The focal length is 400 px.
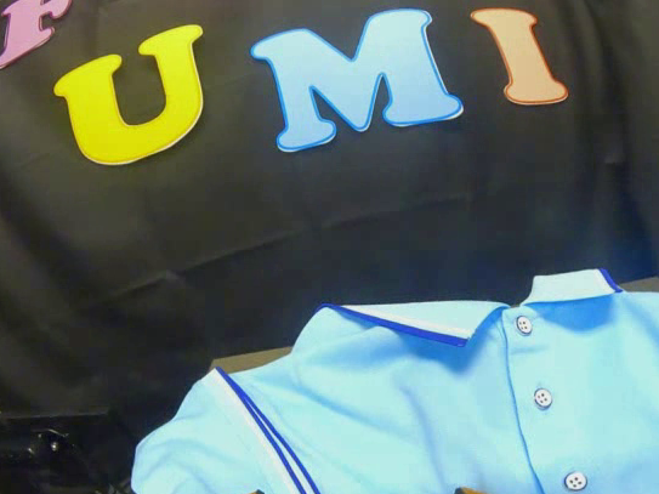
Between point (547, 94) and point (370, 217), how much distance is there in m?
0.526

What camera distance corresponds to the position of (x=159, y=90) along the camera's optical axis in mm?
702

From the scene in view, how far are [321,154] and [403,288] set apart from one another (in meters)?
0.356

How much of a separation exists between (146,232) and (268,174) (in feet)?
0.907

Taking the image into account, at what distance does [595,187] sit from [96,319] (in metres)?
1.172

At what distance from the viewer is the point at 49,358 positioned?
698mm

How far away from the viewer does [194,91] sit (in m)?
0.717

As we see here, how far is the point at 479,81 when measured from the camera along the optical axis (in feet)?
2.393

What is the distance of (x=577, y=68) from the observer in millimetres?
724

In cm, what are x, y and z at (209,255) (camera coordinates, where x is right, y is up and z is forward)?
(-24.1, -1.1, 77.9)

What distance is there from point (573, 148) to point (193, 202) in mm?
823

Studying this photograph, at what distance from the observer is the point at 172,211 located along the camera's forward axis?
75.6 centimetres

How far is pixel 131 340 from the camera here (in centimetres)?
76.5

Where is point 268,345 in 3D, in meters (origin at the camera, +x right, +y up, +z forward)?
(-0.133, -0.236, 0.821)

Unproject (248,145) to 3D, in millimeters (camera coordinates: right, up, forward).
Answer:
(-160, 235, 753)

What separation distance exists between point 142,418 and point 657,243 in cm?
130.6

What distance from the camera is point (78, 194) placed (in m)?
0.705

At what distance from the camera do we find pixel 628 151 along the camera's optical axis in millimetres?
728
